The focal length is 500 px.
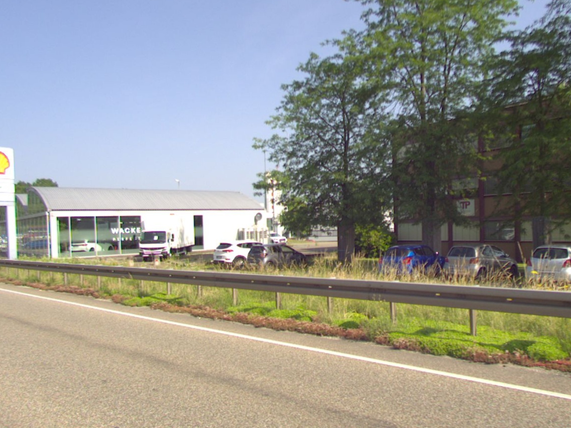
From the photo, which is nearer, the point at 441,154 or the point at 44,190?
the point at 441,154

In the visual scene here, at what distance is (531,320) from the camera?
21.8 feet

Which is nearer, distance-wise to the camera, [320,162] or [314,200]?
[314,200]

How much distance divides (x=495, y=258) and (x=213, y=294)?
40.3 feet

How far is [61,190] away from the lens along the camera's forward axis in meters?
48.9

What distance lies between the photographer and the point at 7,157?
3193 cm

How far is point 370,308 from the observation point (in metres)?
8.93

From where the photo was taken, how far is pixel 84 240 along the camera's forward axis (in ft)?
170

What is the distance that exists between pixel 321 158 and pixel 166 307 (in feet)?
71.7

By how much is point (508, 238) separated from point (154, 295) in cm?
2631

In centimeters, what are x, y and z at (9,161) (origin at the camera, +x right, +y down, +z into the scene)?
(-1668, -307, 3201)

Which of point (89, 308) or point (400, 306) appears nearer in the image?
point (400, 306)

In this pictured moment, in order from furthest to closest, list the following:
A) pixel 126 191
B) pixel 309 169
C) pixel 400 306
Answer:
1. pixel 126 191
2. pixel 309 169
3. pixel 400 306

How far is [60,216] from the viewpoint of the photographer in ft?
141

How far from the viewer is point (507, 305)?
5848 mm

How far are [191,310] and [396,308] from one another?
4.44 meters

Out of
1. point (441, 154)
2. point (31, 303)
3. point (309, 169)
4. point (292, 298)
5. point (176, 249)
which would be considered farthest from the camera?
point (176, 249)

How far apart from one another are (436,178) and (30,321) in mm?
18904

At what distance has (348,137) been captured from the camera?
32530 mm

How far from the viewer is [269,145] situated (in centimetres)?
2947

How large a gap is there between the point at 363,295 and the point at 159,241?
2999cm

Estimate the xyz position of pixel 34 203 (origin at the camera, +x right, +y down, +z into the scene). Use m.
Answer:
(-22.76, -0.85, 47.65)

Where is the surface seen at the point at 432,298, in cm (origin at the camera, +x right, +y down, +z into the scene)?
(201, 112, 657)
